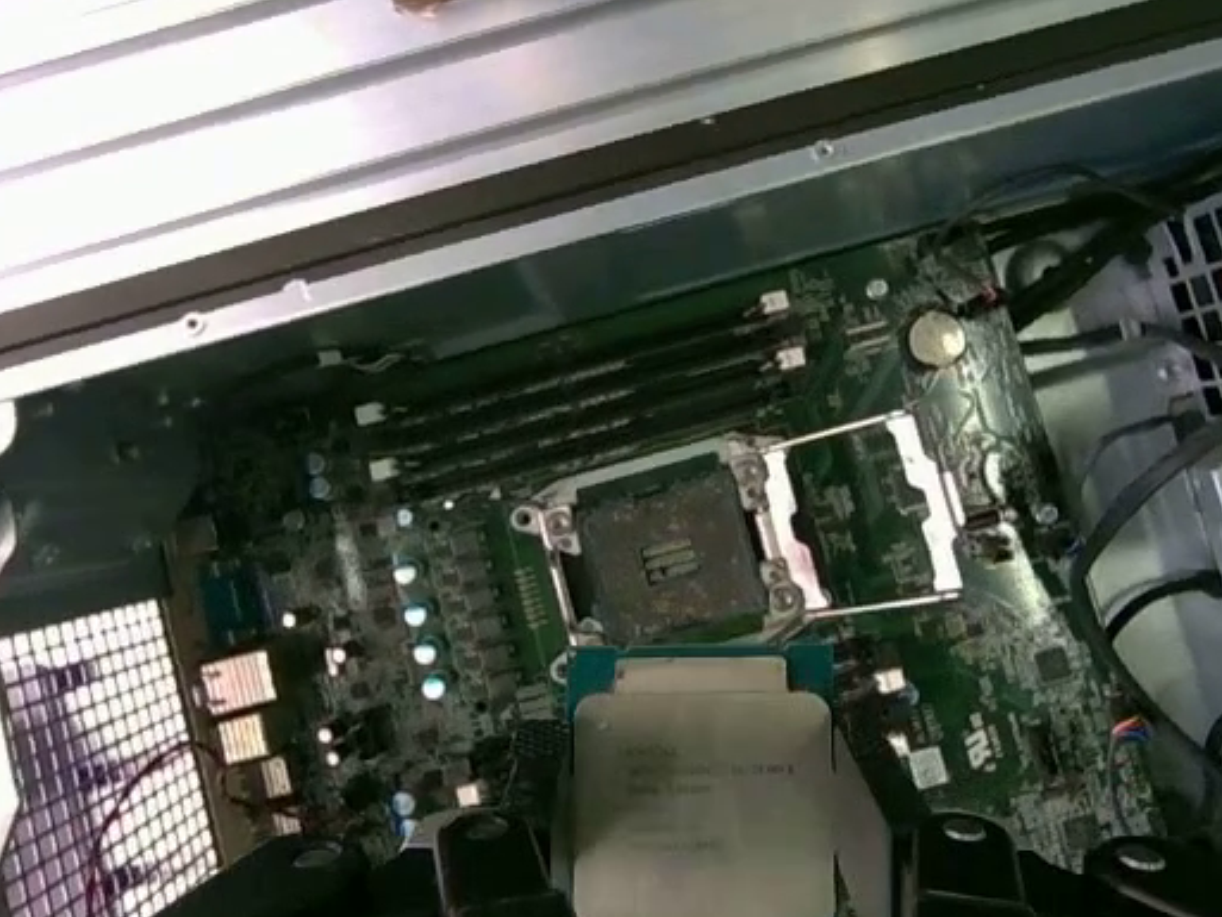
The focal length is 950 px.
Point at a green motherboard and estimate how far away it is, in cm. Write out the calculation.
Location: (391, 551)
Edges: (297, 676), (1071, 538)
Span in the image = sqrt((1071 - 297)^2 + (676 - 538)^2) = 786 px
Real span ≈ 28.0 cm
Depth = focal length * real span / span in the image = 950 * 28.0 / 786 = 33.8 cm
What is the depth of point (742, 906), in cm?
15.0
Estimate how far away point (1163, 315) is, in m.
0.357
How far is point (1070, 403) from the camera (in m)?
0.355
